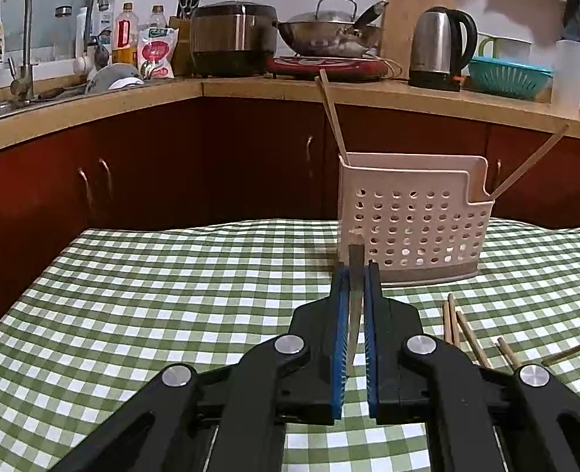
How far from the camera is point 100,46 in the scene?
37.88 inches

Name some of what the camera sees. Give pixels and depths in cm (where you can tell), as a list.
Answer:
- kettle [442, 47]: 78.1 cm
- perforated utensil holder [415, 229]: 38.3 cm
- wok [324, 33]: 86.8 cm
- chopstick [353, 310]
- sink tap [28, 30]
- kitchen counter [251, 95]: 83.5 cm

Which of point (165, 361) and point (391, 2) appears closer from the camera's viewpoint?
point (165, 361)

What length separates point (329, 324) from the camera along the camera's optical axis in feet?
0.274

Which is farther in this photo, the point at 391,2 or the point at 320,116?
the point at 391,2

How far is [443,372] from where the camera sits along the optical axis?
62 mm

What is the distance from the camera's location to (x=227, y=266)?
1.514 feet

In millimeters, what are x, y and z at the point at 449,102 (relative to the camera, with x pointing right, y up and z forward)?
(322, 272, 651)

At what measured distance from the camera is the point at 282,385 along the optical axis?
0.069m

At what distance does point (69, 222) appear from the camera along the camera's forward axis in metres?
0.607

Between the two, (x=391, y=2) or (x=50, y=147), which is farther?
(x=391, y=2)

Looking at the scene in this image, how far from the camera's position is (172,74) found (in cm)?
106.3

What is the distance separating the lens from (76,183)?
609mm

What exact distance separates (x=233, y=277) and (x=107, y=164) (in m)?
0.435

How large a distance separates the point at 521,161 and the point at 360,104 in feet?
1.245

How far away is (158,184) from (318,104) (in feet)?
1.407

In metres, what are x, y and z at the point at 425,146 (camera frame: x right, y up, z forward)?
(0.291, 0.193, 0.724)

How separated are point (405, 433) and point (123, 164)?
2.357ft
